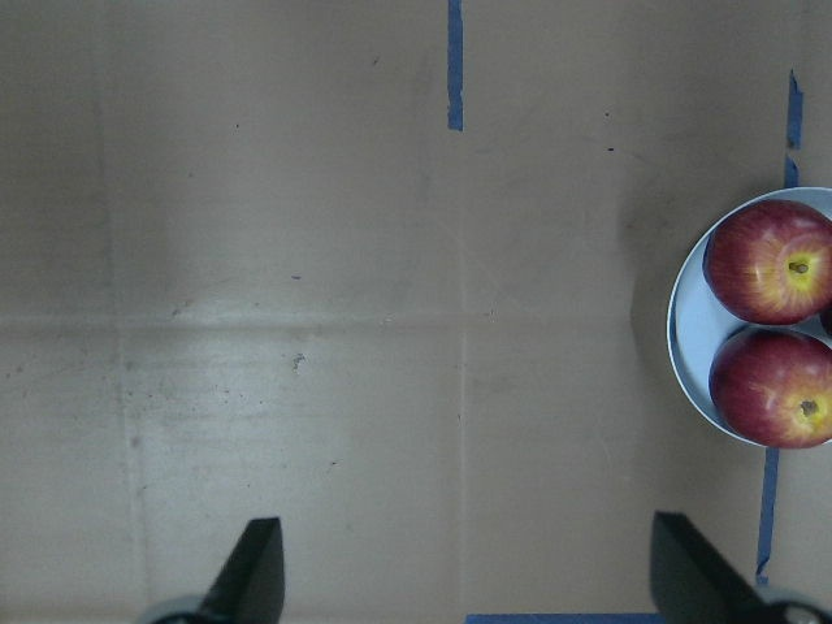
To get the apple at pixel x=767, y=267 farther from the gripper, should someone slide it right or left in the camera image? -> right
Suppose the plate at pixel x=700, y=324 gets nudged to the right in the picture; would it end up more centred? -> no
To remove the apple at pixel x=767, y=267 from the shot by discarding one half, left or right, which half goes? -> right
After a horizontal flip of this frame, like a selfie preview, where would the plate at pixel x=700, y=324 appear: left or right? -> left
